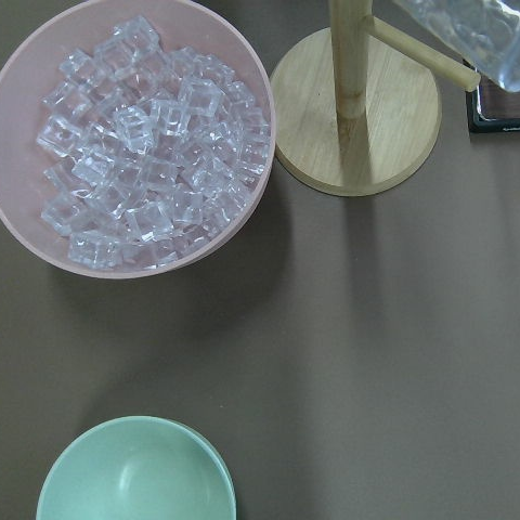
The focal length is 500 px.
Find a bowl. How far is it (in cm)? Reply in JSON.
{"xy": [135, 477], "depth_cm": 39.6}
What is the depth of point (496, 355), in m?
0.40
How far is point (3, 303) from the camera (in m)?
0.42
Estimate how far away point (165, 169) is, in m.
0.38
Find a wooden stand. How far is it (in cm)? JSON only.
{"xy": [358, 118], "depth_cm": 42.1}
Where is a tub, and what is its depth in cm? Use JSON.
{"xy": [17, 206], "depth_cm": 34.3}
